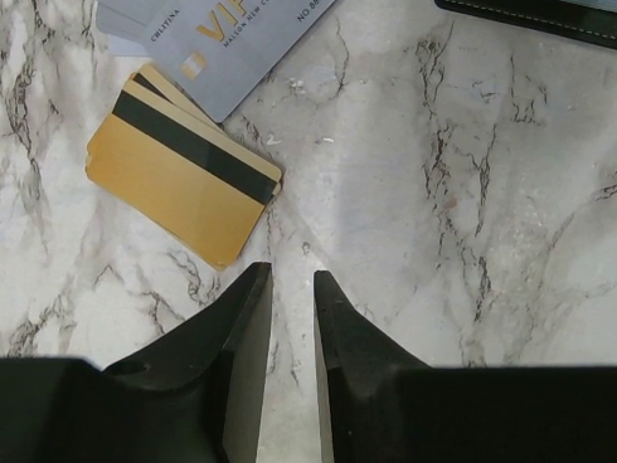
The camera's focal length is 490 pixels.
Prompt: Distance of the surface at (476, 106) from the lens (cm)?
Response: 20.5

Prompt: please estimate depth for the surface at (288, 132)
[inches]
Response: 8.8

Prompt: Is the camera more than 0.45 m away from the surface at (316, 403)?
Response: no

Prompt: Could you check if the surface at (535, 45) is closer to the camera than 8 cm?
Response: no

